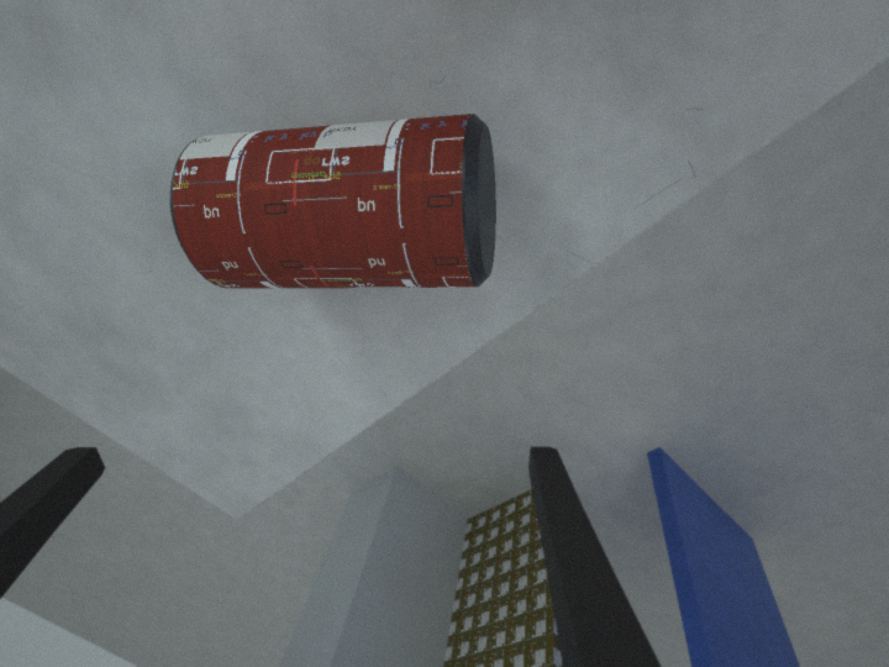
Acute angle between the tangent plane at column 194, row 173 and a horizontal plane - 47°
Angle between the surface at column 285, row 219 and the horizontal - 14°
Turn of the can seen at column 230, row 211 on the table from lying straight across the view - 6°
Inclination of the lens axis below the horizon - 54°
